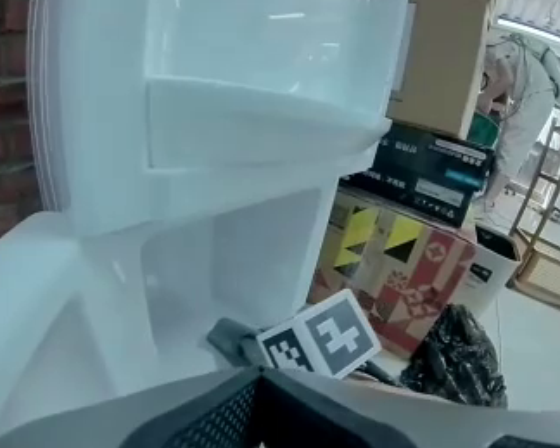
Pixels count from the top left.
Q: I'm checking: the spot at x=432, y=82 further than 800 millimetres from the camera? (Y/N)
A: N
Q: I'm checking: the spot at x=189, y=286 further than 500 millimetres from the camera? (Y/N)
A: N
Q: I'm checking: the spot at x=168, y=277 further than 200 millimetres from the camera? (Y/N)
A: Y
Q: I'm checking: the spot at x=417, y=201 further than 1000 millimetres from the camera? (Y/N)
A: N
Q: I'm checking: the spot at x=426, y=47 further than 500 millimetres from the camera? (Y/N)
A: N
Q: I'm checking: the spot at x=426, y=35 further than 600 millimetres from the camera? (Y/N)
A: N
